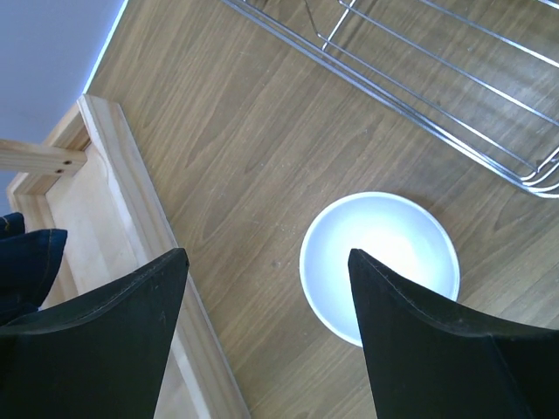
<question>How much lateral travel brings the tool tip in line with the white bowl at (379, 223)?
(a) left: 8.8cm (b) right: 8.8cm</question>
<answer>b</answer>
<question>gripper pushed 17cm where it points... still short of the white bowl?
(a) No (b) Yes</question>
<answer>a</answer>
